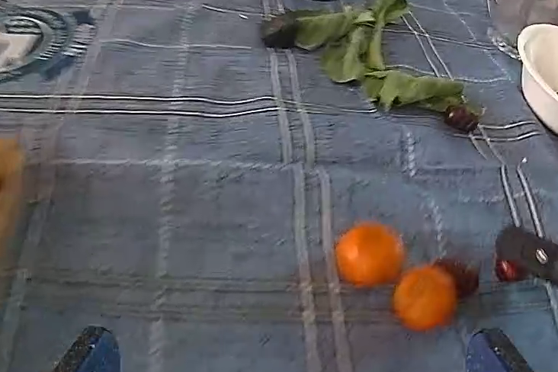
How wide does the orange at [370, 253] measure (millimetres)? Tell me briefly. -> It's about 34 millimeters across.
